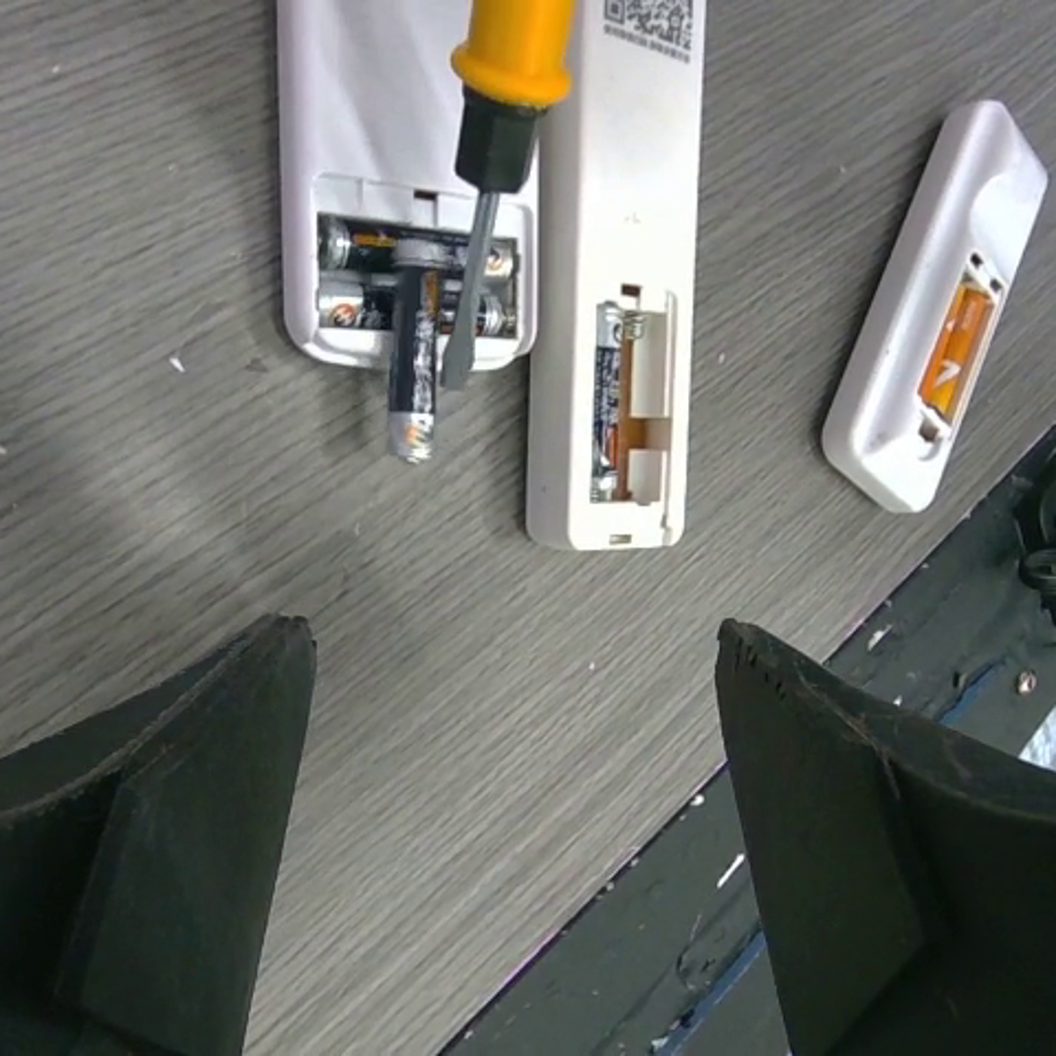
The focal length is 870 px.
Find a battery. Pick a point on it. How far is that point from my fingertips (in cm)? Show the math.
Where the fingertips would meet: pixel (512, 639), depth ≈ 14.9 cm
Battery: pixel (610, 317), depth ≈ 19.6 cm
Ahead = object depth - fingertip depth = 19.6 - 14.9 = 4.7 cm
Right of the fingertips ≈ 2.1 cm
Down from the fingertips ≈ -6.7 cm
Distance = √(ahead² + right² + down²) = √(4.7² + 2.1² + (-6.7)²) = 8.4 cm
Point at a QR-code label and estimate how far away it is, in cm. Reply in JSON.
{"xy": [665, 31], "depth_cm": 19.4}
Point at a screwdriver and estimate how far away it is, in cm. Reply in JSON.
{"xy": [509, 64], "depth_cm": 12.9}
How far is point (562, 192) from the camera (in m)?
0.189
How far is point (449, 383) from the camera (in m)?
0.177
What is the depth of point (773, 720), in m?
0.115
